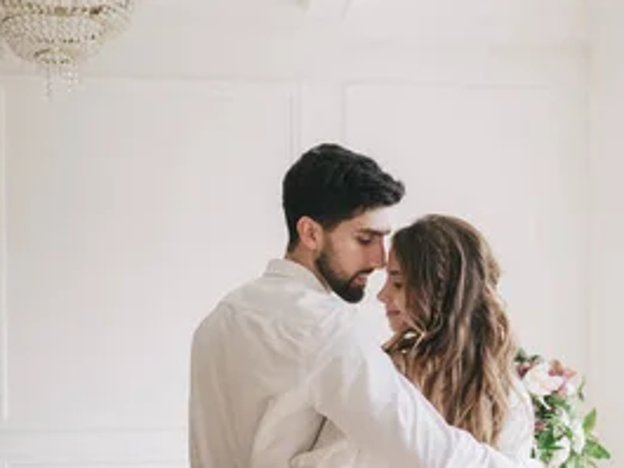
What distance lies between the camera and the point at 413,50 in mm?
5448

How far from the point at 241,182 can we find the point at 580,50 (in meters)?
1.94

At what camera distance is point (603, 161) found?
521 centimetres

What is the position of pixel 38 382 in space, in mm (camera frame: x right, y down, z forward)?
(-1349, 742, 5213)

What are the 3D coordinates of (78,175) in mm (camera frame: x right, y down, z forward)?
(-1151, -286, 5285)

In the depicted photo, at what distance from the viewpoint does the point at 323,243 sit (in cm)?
197

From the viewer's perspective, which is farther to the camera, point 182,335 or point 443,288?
point 182,335

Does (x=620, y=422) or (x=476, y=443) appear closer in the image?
(x=476, y=443)

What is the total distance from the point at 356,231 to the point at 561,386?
2.47 feet

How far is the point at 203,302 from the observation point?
5300mm

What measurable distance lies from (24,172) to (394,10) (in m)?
2.03

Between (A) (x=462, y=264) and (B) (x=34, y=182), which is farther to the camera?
(B) (x=34, y=182)

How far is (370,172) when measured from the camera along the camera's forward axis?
194cm

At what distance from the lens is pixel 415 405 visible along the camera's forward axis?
5.74ft

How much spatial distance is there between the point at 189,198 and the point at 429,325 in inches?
133

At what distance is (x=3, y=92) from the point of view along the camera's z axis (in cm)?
528

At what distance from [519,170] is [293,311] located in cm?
380

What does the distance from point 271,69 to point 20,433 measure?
7.29 ft

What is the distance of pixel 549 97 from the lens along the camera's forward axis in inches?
215

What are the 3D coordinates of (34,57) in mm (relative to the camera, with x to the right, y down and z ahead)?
(-872, -554, 3404)

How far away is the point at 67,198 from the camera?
5.28m
